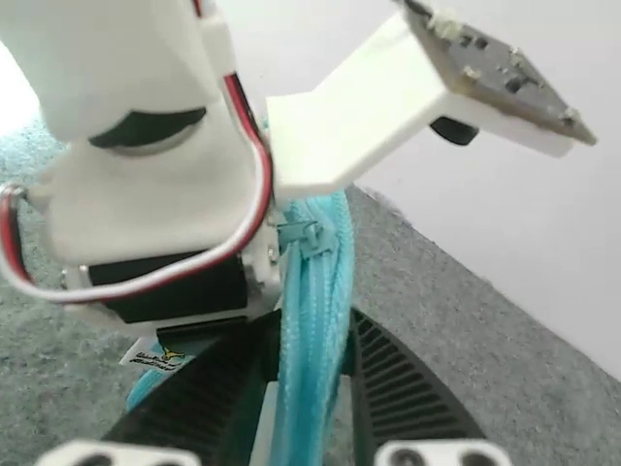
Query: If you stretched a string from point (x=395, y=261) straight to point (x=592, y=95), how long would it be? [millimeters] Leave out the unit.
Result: 220
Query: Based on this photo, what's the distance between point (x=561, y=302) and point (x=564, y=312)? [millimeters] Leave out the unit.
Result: 11
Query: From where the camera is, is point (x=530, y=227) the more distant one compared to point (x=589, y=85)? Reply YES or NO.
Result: YES
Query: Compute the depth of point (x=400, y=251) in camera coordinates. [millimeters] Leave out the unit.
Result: 453
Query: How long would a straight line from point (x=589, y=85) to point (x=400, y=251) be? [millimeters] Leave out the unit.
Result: 217
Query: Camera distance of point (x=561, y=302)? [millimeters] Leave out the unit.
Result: 440
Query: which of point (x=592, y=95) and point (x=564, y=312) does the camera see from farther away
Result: point (x=564, y=312)
